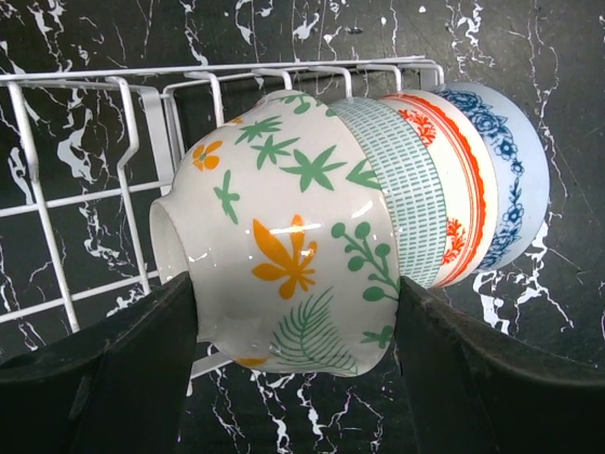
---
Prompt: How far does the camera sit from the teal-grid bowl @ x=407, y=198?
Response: 17.5cm

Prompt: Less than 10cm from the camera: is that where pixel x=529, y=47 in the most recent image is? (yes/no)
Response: no

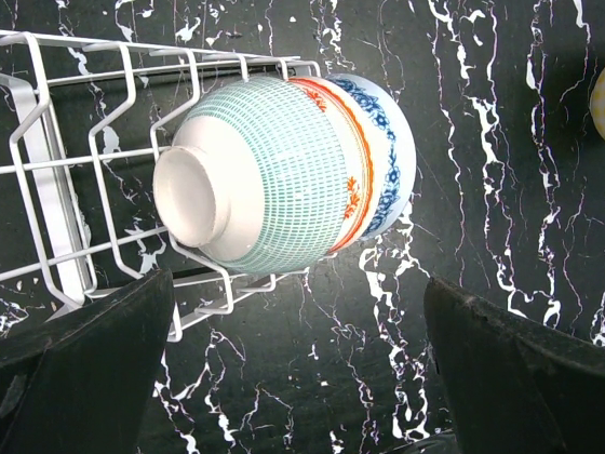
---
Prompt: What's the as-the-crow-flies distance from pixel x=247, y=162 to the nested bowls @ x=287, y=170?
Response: 1.8cm

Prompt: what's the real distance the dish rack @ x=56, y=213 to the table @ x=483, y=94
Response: 36.4cm

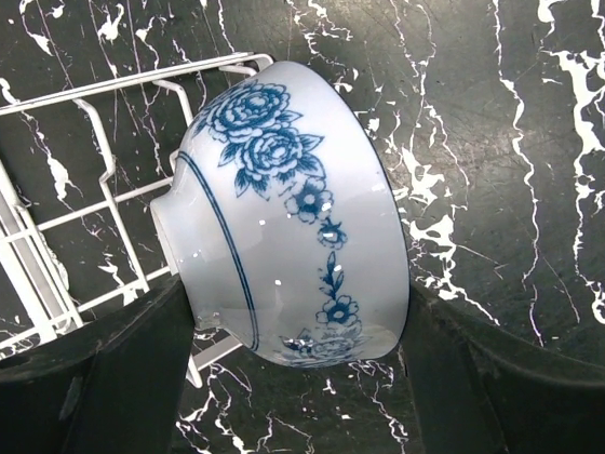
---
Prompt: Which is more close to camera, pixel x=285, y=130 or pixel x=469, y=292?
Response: pixel x=285, y=130

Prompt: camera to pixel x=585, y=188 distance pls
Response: 25.8cm

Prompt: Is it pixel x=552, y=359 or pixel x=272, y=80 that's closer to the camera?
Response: pixel x=552, y=359

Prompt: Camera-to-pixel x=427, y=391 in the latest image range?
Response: 11.5cm

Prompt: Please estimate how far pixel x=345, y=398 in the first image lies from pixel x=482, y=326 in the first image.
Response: 31.2cm

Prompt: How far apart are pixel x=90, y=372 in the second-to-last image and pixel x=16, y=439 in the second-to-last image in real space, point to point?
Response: 2.3cm

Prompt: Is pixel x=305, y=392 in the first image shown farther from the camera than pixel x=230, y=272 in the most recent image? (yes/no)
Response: yes

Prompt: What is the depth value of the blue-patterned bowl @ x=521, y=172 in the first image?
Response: 20.8cm

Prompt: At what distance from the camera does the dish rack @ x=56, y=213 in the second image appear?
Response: 29.7cm

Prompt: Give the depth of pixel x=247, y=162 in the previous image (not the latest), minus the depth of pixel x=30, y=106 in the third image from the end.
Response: -14.0cm

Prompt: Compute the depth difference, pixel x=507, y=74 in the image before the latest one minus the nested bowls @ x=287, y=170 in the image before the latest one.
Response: 18.7cm

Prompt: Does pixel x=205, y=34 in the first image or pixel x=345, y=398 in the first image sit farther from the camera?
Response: pixel x=345, y=398 in the first image

